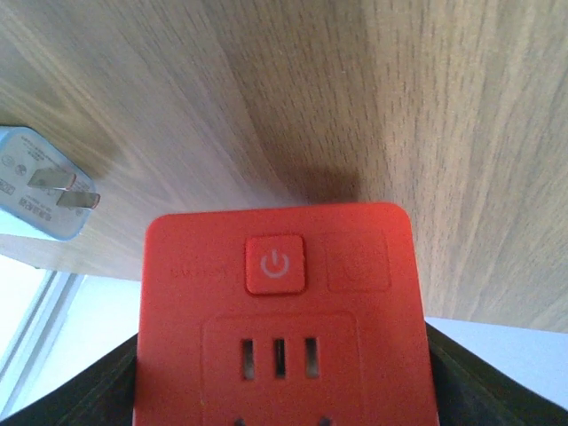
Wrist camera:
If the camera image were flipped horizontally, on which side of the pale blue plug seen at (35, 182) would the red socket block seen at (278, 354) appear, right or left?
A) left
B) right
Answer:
A)
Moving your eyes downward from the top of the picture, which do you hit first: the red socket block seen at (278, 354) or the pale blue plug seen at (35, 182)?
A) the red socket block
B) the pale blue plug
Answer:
B)
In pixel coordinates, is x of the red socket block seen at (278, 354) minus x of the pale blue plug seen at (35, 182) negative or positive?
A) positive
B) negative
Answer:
A)
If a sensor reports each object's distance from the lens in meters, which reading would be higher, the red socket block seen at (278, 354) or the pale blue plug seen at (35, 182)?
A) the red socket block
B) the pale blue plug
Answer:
B)
